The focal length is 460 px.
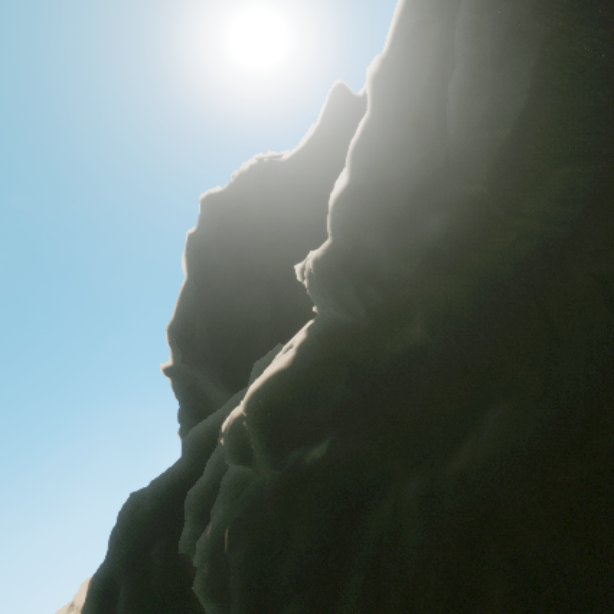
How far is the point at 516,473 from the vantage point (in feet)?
25.2

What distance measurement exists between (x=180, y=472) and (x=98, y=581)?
7116 mm

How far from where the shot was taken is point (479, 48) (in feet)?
20.0

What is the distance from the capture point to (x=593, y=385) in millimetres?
7494

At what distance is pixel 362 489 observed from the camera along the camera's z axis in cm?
1002

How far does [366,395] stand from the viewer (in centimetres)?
1014

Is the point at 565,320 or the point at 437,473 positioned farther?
the point at 437,473

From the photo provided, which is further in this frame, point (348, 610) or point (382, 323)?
point (382, 323)

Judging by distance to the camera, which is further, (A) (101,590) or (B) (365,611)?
(A) (101,590)

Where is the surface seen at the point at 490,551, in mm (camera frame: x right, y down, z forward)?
(2549, 3416, 7236)

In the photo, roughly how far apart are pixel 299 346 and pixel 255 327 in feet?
96.4

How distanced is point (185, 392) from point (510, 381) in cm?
4790

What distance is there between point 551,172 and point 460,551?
18.9 feet

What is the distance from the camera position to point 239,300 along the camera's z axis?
40.2 meters

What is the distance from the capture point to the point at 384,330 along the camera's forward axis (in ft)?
33.7

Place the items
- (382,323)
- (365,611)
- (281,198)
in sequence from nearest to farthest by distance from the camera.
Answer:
1. (365,611)
2. (382,323)
3. (281,198)

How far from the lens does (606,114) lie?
602cm

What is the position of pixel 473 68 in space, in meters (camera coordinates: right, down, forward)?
(2.24, -3.27, 6.28)

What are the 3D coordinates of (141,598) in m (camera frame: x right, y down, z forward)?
(-7.52, 12.97, 21.29)

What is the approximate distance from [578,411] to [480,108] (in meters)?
4.79

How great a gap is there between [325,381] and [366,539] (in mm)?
3028

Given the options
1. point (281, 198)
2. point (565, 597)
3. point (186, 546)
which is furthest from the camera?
point (281, 198)

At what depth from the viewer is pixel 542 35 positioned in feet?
19.3
